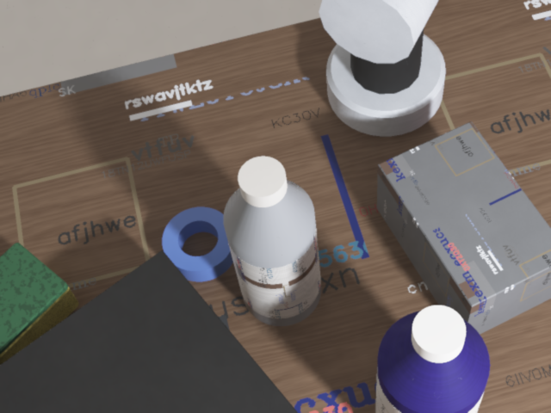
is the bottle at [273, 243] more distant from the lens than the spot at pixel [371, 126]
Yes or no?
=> No
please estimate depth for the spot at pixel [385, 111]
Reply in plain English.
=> The distance between the camera and the spot at pixel [385, 111] comes out to 774 mm.
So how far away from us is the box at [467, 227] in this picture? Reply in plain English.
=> The image puts the box at [467, 227] at a depth of 679 mm.
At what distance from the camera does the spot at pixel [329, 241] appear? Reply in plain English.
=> The image puts the spot at pixel [329, 241] at a depth of 758 mm.
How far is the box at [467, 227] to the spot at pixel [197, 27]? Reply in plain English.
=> As the crow flies, the box at [467, 227] to the spot at pixel [197, 27] is 1466 mm.
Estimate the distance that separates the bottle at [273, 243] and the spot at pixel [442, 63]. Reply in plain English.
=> The estimated distance from the spot at pixel [442, 63] to the bottle at [273, 243] is 269 mm.
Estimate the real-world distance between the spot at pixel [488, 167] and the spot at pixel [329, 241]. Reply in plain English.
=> The distance from the spot at pixel [488, 167] to the spot at pixel [329, 241] is 140 mm.
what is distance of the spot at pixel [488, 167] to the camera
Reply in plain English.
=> The distance between the lens and the spot at pixel [488, 167] is 702 mm.
